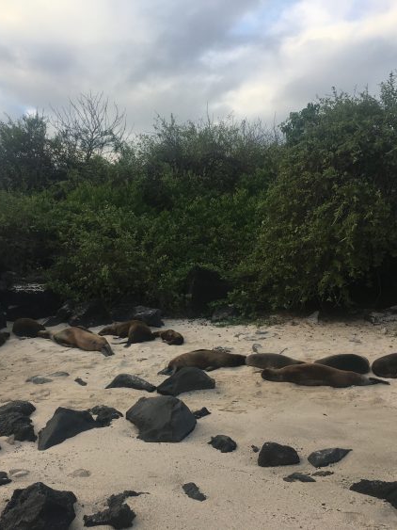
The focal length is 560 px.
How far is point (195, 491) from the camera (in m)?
3.55
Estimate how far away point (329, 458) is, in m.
4.00
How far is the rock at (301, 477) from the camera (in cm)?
373.2
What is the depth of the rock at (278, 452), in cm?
402.3
